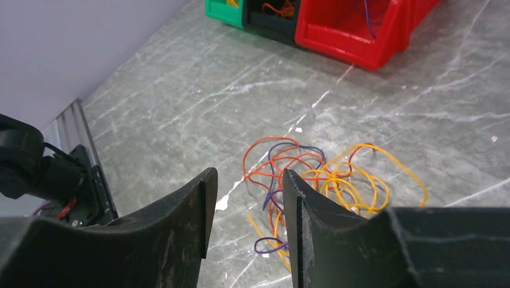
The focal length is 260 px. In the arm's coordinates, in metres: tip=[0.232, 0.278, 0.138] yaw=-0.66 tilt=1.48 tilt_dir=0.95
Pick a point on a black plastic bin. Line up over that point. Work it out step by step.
Black plastic bin: pixel (273, 26)
Going straight down, the gripper lands at: (309, 233)
Gap right in the picture ≈ -0.011 m
Gap up in the picture ≈ 0.281 m
Picture right, in the arm's axes = (cos(yaw), sin(yaw)) = (cos(-0.66), sin(-0.66)) = (0.790, -0.613)
Picture up, in the arm's axes = (-sin(yaw), cos(yaw)) = (0.613, 0.790)
Move = gap right × picture right + gap up × picture up = -0.011 × (0.790, -0.613) + 0.281 × (0.613, 0.790) = (0.164, 0.229) m
Goal = tip + move = (0.232, 0.278) + (0.164, 0.229) = (0.396, 0.507) m
Distance to move = √(0.164² + 0.229²) = 0.282 m
Already lined up (within 0.02 m)? 0.282 ≥ 0.02, so no
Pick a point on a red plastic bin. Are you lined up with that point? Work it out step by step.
Red plastic bin: pixel (332, 29)
Going straight down, the gripper lands at: (309, 233)
Gap right in the picture ≈ 0.065 m
Gap up in the picture ≈ 0.213 m
Picture right, in the arm's axes = (cos(yaw), sin(yaw)) = (cos(-0.66), sin(-0.66)) = (0.790, -0.613)
Picture up, in the arm's axes = (-sin(yaw), cos(yaw)) = (0.613, 0.790)
Move = gap right × picture right + gap up × picture up = 0.065 × (0.790, -0.613) + 0.213 × (0.613, 0.790) = (0.182, 0.128) m
Goal = tip + move = (0.232, 0.278) + (0.182, 0.128) = (0.414, 0.406) m
Distance to move = √(0.182² + 0.128²) = 0.223 m
Lined up (within 0.02 m)? 0.223 ≥ 0.02, so no
